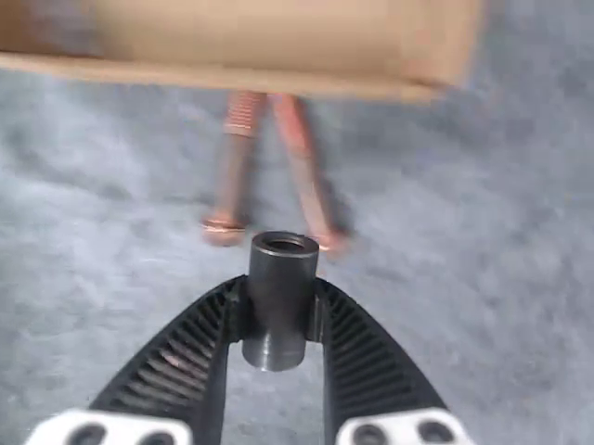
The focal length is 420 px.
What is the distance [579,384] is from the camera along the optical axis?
213mm

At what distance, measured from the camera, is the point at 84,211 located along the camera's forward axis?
0.19 metres

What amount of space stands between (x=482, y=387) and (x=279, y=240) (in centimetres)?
15.5

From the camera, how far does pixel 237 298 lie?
11.7 centimetres

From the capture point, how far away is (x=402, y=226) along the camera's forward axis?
0.18 m

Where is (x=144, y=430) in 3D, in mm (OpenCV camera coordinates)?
(-25, 36, 71)

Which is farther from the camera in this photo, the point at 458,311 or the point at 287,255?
the point at 458,311

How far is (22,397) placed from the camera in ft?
0.78

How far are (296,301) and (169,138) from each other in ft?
0.31

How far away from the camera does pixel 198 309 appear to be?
112 millimetres

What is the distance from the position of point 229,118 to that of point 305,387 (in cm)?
14.4

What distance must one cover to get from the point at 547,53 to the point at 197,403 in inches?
6.67

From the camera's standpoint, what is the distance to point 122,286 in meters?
0.20

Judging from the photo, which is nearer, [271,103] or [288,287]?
[288,287]

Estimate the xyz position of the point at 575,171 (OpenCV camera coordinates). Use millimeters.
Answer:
(117, -20, 174)

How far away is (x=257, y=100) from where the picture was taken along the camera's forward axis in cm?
16.7

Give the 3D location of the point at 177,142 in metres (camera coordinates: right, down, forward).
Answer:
(-0.048, -0.032, 0.175)

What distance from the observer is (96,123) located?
174 mm

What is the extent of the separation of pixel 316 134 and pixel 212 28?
0.06 metres

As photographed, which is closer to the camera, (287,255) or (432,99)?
(287,255)

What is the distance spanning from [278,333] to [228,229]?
0.08m
